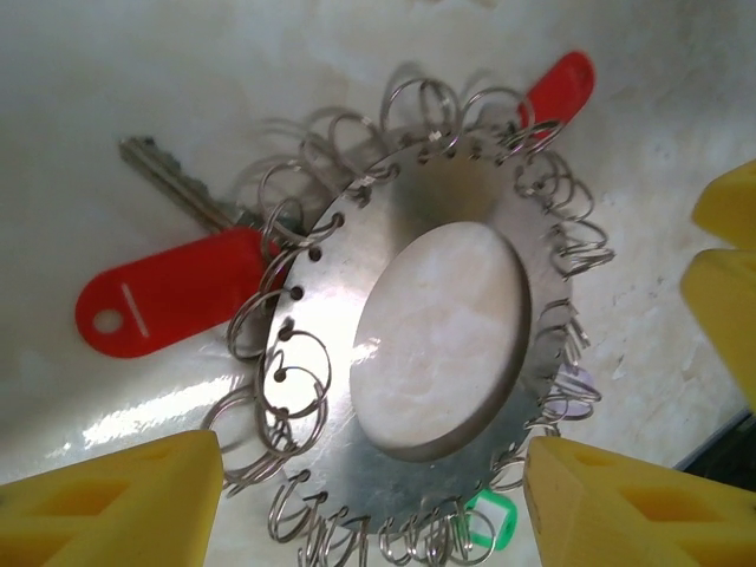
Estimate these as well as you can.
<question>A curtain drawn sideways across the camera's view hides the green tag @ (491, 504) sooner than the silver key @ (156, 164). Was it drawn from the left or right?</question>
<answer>right</answer>
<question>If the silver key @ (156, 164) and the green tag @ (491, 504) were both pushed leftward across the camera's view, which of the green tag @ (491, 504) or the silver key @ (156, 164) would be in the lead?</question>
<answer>the silver key</answer>
